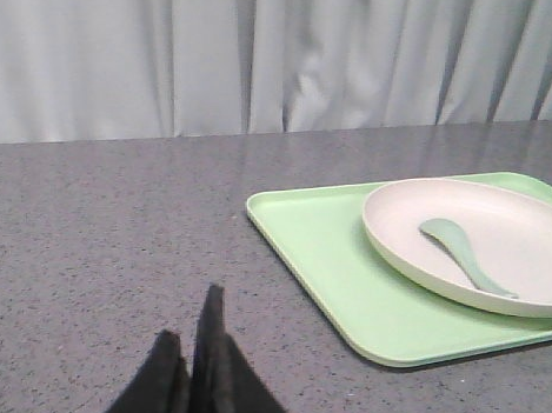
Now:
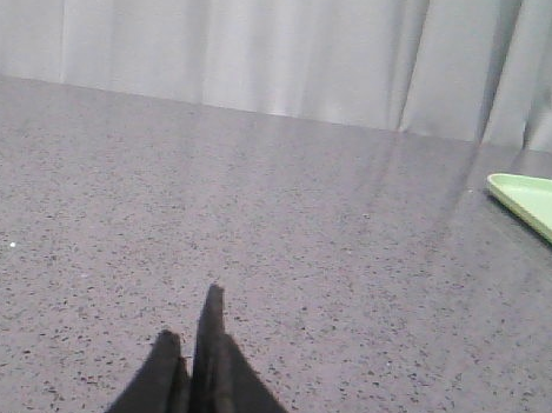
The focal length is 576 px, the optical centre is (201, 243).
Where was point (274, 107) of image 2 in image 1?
[47, 133]
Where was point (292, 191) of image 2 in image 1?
[67, 270]
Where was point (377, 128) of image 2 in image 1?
[153, 135]
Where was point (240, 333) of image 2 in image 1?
out of view
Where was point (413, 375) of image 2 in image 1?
out of view
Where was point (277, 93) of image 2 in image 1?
[46, 119]
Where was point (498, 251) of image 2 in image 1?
[252, 300]
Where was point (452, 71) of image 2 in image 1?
[208, 73]
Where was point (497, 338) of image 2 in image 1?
out of view
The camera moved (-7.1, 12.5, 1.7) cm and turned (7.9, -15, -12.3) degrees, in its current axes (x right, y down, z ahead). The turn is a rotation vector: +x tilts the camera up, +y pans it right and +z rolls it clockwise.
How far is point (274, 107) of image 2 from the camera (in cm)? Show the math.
In image 1: (47, 133)
Lens distortion: small
Corrected for the turn = (47, 133) rotated by (-7.9, 15, 12.3) degrees = (219, 203)
Parallax in y = 203 - 107 = 96 px
Pixels from centre = 203 - 243 = -40 px
Depth = (focal length * move down - pixels from centre * move ahead) / parallax = (576 * 12.5 - (-40) * 1.7) / 96 = (7200 - (-68)) / 96 = 7268 / 96 = 75.7 cm
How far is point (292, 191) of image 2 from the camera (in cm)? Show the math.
In image 1: (67, 270)
Lens distortion: small
Corrected for the turn = (67, 270) rotated by (-7.9, 15, 12.3) degrees = (207, 336)
Parallax in y = 336 - 191 = 145 px
Pixels from centre = 336 - 243 = 93 px
Depth = (focal length * move down - pixels from centre * move ahead) / parallax = (576 * 12.5 - 93 * 1.7) / 145 = (7200 - 158.1) / 145 = 7041.9 / 145 = 48.6 cm
